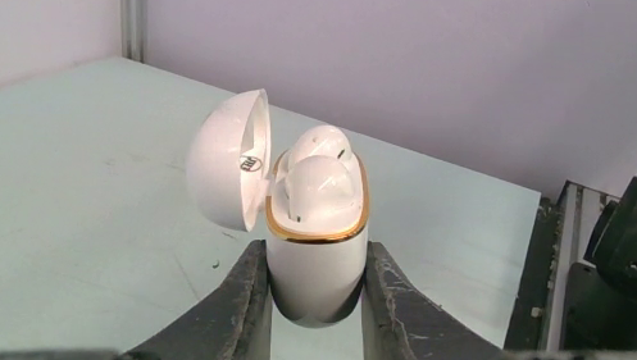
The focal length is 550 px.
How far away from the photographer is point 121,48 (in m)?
0.935

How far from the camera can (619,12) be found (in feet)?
2.077

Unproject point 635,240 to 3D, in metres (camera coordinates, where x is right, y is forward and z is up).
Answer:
(0.226, 0.385, -0.043)

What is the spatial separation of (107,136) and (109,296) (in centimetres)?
28.7

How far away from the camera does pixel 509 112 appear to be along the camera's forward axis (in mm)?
731

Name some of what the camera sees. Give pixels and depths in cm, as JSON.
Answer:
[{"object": "white charging case", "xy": [315, 256], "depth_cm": 11.2}]

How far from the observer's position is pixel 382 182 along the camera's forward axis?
0.670 m

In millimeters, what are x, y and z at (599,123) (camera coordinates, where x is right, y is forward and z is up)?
(358, 691, 72)

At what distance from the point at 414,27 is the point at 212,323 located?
2.312 ft

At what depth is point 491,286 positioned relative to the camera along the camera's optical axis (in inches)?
20.49

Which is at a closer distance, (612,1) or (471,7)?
(612,1)

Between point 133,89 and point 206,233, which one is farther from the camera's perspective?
point 133,89

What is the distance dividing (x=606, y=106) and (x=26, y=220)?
66.4 cm

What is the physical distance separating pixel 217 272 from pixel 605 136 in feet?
1.713

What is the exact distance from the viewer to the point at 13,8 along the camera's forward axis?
0.732 m

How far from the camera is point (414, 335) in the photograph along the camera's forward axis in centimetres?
8.4

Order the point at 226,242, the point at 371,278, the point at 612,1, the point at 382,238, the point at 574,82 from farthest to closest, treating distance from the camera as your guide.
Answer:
the point at 574,82, the point at 612,1, the point at 382,238, the point at 226,242, the point at 371,278

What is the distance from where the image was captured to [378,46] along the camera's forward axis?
77.1 centimetres
